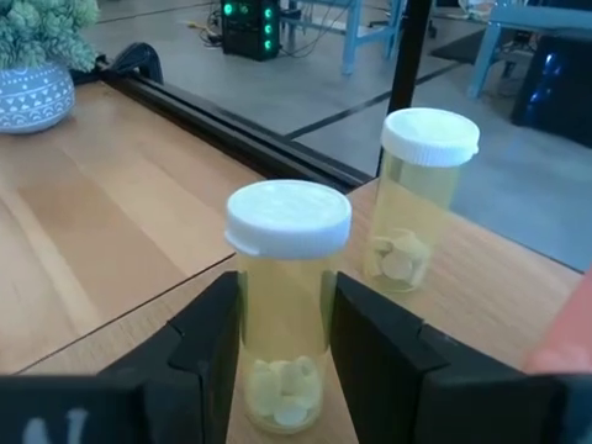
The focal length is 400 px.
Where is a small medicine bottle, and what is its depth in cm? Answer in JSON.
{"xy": [431, 136], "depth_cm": 11.1}
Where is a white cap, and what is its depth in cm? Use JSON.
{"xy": [287, 215], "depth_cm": 7.8}
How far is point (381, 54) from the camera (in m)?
3.523
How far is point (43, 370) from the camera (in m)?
0.119
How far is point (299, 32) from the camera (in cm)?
369.0
